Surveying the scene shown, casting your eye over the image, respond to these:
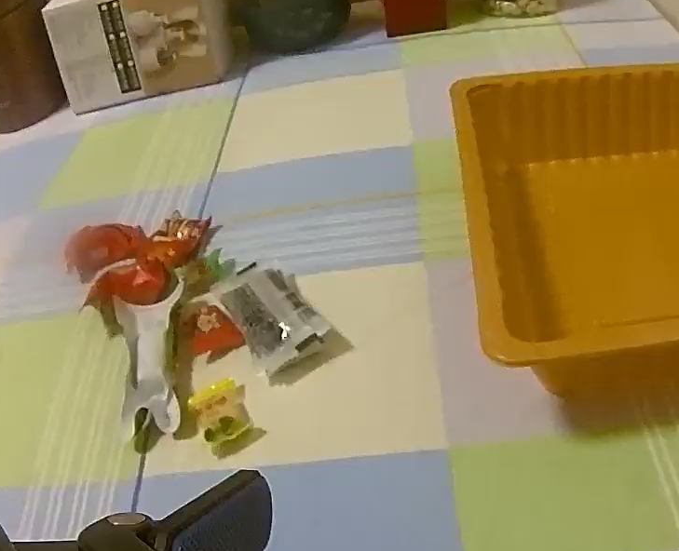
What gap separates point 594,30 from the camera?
26.57 inches

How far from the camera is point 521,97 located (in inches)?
19.09

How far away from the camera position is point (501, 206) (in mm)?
453

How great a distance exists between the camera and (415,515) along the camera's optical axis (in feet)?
1.051

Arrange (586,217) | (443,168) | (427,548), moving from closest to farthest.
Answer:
(427,548) < (586,217) < (443,168)

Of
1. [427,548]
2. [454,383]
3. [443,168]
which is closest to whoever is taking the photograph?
[427,548]

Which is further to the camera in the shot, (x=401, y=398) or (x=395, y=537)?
(x=401, y=398)

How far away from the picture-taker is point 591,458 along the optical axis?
0.318m

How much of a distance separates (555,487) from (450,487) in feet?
0.168

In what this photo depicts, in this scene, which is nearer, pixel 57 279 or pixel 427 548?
pixel 427 548

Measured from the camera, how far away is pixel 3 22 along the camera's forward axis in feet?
2.307

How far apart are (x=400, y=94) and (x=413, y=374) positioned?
33.5cm

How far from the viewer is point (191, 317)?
44.6 centimetres

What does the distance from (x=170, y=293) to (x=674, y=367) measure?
12.54 inches

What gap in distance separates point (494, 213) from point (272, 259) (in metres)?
0.159

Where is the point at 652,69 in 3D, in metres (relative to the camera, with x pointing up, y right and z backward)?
(0.158, 0.226, -0.466)

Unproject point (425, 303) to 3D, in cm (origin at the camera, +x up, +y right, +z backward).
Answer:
(-1.7, 5.2, -42.5)

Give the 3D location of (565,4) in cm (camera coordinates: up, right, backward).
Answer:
(32.0, 24.9, -73.9)

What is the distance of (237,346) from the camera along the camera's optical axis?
43.3 centimetres

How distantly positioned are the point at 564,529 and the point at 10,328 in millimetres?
424

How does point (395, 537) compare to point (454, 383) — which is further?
point (454, 383)

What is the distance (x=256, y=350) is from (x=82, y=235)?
0.712ft

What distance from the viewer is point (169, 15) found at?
690 millimetres
